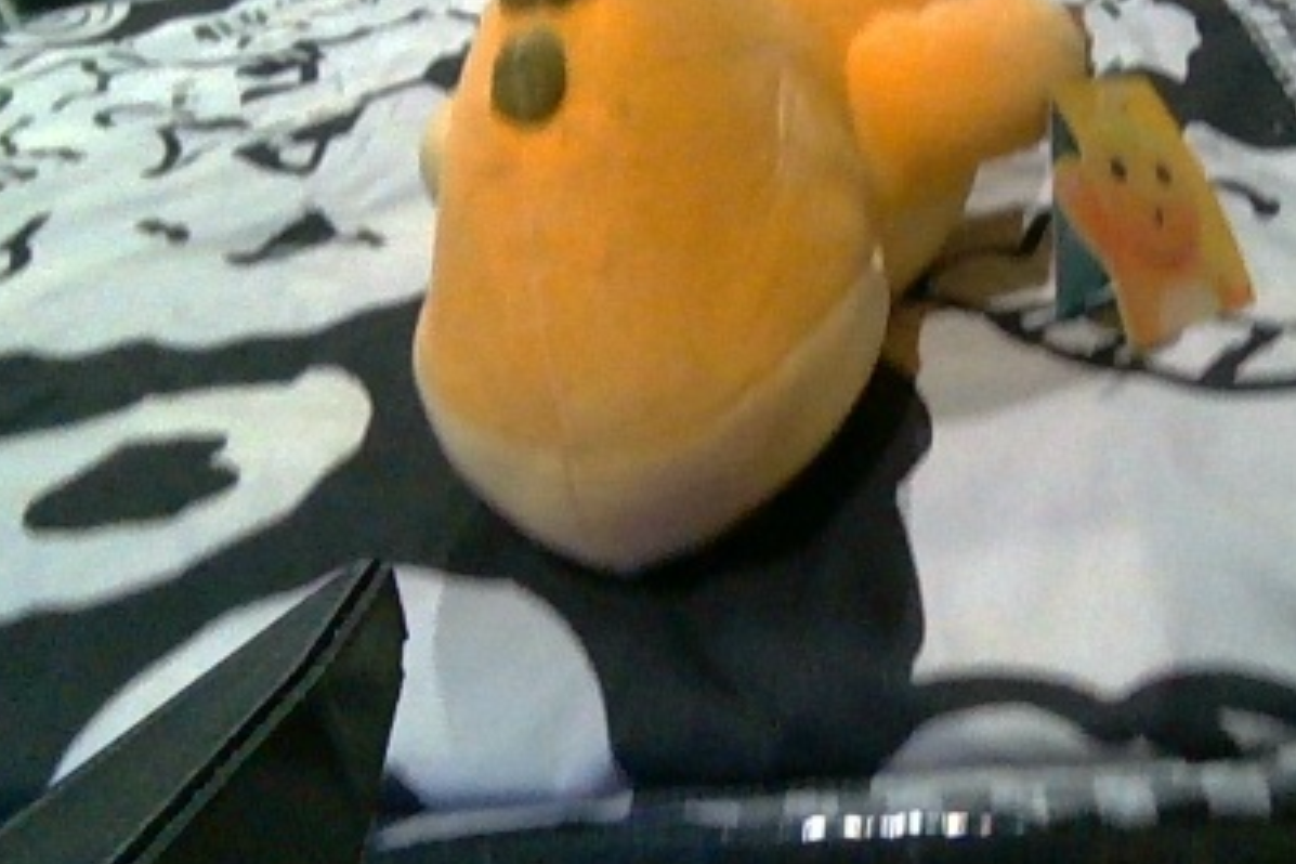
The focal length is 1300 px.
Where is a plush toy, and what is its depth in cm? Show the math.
Pixel: (716, 131)
Edge pixels: (492, 4), (879, 346)
Apparent size = √((879 − 492)² + (346 − 4)²) = 516 px
Real size ≈ 10.6 cm
Distance = focal length × real size ÷ apparent size = 1300 × 10.6 ÷ 516 = 26.7 cm
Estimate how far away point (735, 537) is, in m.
0.280
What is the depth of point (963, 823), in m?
0.224
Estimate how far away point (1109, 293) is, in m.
0.337
